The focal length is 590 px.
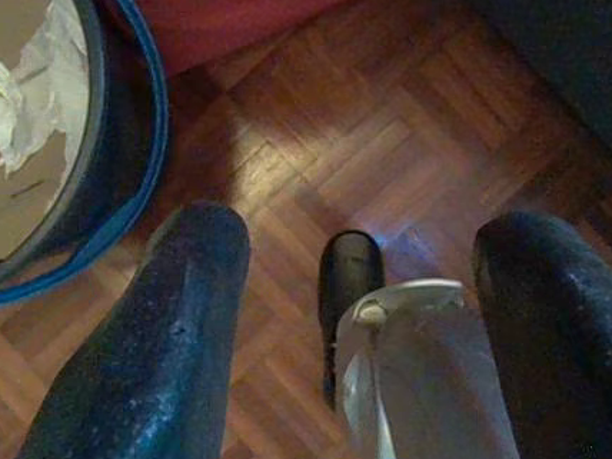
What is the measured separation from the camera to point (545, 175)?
597mm

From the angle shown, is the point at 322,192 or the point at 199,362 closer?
the point at 199,362

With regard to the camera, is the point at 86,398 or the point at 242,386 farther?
the point at 242,386

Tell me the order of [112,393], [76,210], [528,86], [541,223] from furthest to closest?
[528,86]
[76,210]
[541,223]
[112,393]

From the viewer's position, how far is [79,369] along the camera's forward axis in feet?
0.20

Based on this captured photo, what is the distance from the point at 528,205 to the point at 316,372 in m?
0.29

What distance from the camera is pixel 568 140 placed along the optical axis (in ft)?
1.95

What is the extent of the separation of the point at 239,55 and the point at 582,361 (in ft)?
1.93

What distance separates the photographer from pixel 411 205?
607mm

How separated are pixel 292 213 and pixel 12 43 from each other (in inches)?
11.96

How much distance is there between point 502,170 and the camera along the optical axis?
59.9 cm

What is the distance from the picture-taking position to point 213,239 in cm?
8.5

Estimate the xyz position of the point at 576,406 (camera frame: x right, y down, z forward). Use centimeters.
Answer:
(3.2, 2.1, 6.7)

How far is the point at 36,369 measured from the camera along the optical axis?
24.68 inches

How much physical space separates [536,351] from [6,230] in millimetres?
448

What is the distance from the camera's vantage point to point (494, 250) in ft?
0.31

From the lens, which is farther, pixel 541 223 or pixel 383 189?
pixel 383 189

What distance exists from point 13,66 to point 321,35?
11.84 inches

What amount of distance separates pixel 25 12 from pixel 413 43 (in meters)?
0.37

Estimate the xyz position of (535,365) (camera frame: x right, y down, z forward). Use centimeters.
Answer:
(3.2, 1.9, 7.9)

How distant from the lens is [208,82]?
614mm

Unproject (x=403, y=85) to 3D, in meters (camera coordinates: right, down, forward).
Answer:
(0.104, -0.154, 0.600)

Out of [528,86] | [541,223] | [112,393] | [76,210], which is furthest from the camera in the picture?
[528,86]
